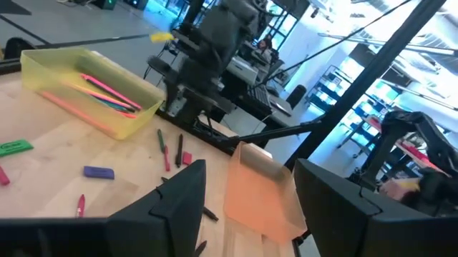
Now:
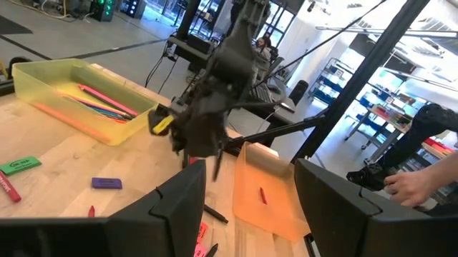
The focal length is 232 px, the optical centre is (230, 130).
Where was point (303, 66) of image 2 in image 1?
[302, 71]
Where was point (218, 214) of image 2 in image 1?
[209, 212]
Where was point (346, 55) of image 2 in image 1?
[345, 63]
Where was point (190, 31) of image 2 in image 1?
[193, 27]
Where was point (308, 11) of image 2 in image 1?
[312, 17]
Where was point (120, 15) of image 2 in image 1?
[123, 4]
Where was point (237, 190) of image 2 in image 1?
[230, 189]
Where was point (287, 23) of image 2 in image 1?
[289, 27]
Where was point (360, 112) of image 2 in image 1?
[354, 121]
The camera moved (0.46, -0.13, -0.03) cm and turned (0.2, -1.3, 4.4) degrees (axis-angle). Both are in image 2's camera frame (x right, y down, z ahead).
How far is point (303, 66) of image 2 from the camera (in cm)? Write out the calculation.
Match in image 1: (302, 71)
Lens distortion: small
Without the rotation = (302, 71) rotated by (-0.2, 1.3, -4.4) degrees = (303, 66)
Disparity in x = 303 - 303 = 0 px, too small to triangulate
Depth ~ 496.1 cm
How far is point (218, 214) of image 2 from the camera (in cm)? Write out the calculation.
Match in image 1: (209, 212)
Lens distortion: small
Without the rotation = (209, 212) rotated by (-0.2, 1.3, -4.4) degrees = (221, 214)
Disparity in x = 221 - 218 = 3 px, too small to triangulate
Depth ~ 47.1 cm
